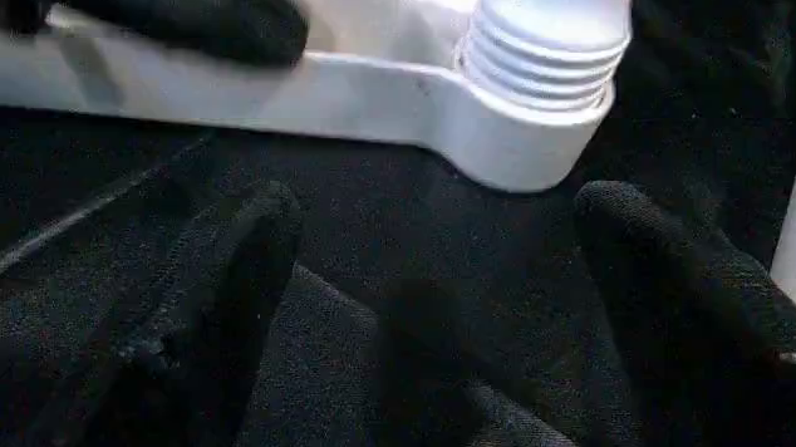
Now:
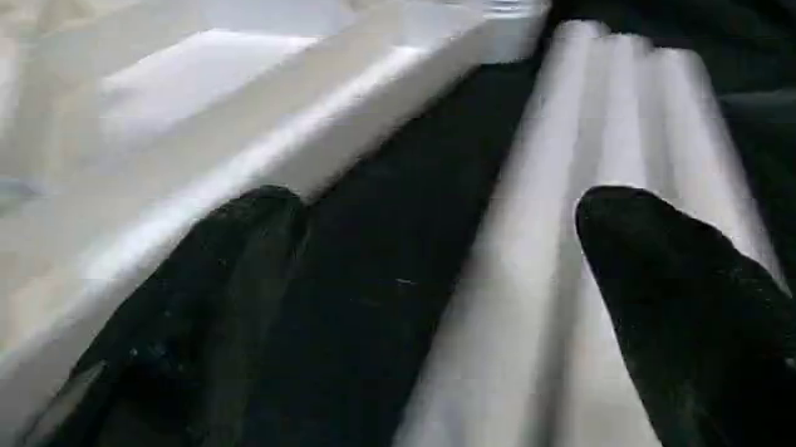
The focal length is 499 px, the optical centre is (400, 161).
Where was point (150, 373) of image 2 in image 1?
on the gripper
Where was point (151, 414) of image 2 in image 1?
on the gripper
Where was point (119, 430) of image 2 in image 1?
on the gripper
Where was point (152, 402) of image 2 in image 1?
on the gripper
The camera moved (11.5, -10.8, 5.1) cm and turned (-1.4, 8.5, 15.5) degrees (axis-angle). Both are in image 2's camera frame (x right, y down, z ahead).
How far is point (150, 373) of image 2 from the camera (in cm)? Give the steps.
Match in image 1: it moves with the camera, so can't triangulate
Estimated depth ≈ 5.4 cm
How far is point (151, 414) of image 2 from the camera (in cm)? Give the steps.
Match in image 1: it moves with the camera, so can't triangulate
Estimated depth ≈ 5.4 cm
